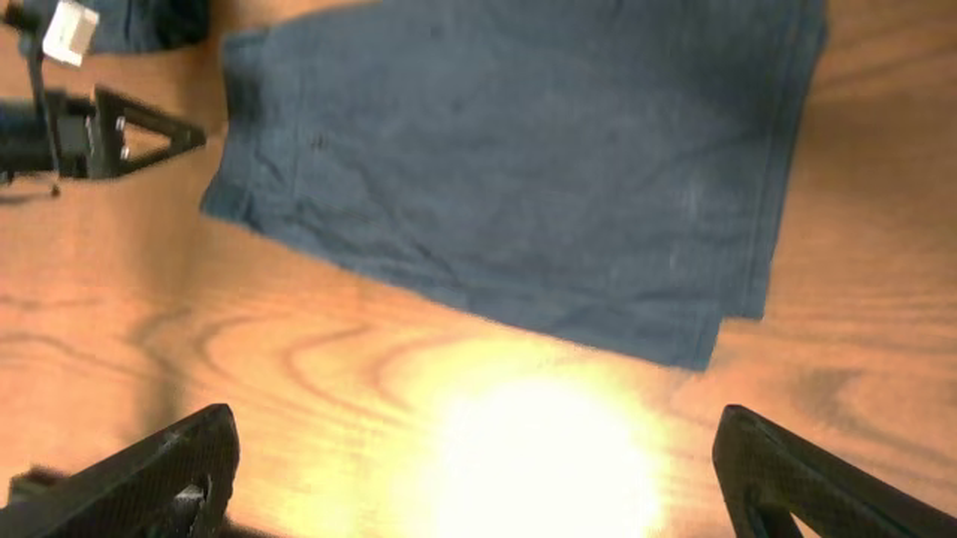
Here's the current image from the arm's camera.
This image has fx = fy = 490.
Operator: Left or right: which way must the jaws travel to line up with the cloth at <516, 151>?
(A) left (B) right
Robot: B
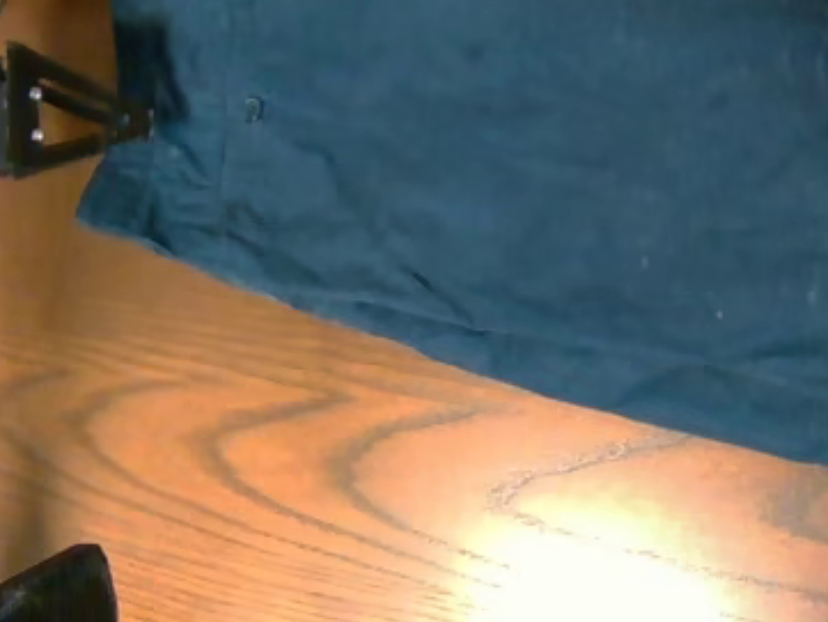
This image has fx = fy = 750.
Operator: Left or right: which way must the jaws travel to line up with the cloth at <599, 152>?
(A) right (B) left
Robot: A
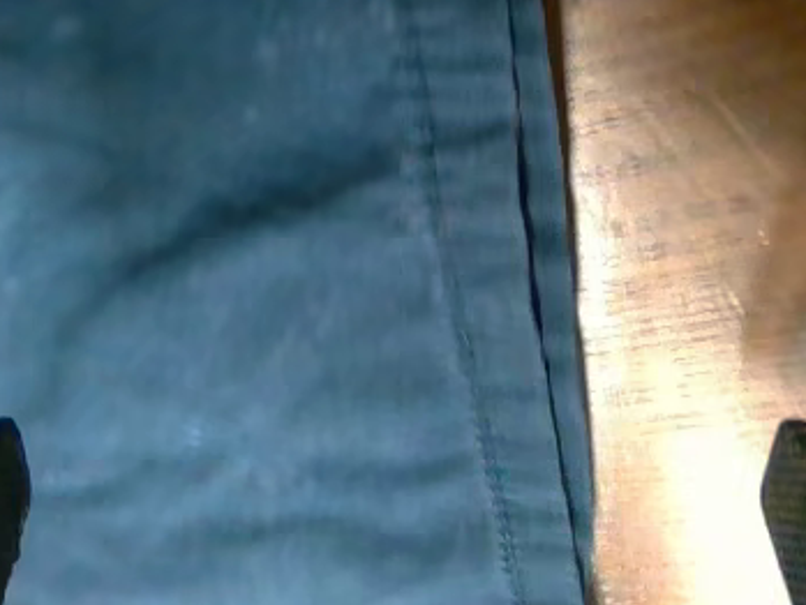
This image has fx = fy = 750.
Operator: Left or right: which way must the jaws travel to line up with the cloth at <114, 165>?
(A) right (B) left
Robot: B
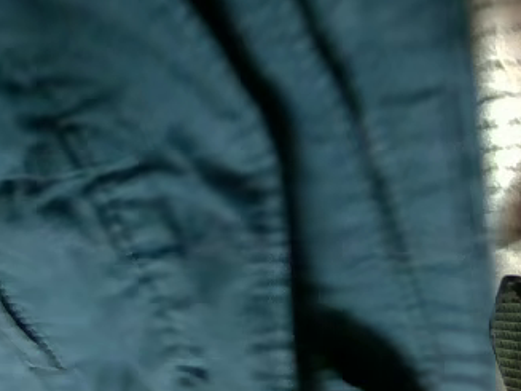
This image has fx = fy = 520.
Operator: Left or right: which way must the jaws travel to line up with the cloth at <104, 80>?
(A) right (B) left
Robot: B
